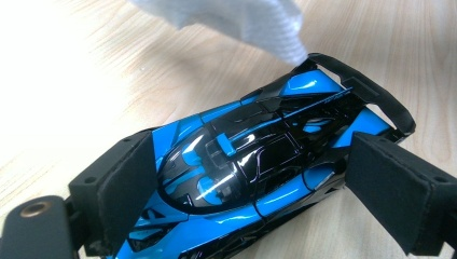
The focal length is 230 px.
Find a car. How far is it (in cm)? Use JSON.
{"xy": [251, 158], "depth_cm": 9.5}
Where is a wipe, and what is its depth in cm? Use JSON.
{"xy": [232, 18], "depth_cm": 11.8}
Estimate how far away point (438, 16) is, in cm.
24.0
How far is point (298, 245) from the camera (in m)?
0.105
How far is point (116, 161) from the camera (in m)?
0.064
